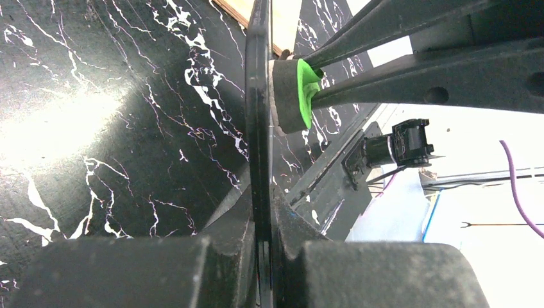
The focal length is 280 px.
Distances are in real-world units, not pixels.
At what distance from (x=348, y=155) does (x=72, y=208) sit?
1.502ft

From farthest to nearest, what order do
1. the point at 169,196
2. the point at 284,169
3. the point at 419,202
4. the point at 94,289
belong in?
the point at 419,202 → the point at 284,169 → the point at 169,196 → the point at 94,289

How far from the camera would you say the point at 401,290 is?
30mm

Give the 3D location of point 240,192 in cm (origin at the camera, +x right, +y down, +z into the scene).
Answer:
(-3.3, 4.5, 35.6)

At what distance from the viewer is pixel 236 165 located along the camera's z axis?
358 millimetres

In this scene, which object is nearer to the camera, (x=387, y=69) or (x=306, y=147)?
(x=387, y=69)

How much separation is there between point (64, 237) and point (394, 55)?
0.81 meters

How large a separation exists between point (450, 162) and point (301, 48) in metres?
0.58

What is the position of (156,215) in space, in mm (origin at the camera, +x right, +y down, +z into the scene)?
(-111, 59, 277)

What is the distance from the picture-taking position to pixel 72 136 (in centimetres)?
23.9

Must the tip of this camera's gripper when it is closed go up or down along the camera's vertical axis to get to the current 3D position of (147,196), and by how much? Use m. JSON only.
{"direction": "down", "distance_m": 0.022}

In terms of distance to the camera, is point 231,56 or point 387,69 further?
point 231,56

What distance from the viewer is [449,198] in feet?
3.10

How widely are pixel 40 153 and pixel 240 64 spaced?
0.852 feet

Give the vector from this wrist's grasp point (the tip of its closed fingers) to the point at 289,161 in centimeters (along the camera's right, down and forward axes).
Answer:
(3.7, -1.0, 28.2)

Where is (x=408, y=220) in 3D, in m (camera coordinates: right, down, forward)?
(0.366, 0.164, 0.710)

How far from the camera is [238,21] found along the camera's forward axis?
404mm

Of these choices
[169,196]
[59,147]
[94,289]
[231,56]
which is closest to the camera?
[94,289]

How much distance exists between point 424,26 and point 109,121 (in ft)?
0.86

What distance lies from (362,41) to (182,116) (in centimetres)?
24.0

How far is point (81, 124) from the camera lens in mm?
245

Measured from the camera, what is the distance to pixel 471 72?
9.7 centimetres

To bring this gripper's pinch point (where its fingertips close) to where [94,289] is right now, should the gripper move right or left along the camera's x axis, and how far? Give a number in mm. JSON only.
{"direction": "left", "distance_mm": 17}

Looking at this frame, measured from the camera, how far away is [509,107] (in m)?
0.09

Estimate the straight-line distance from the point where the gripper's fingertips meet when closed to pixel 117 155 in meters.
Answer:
0.18

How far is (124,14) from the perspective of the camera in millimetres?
288
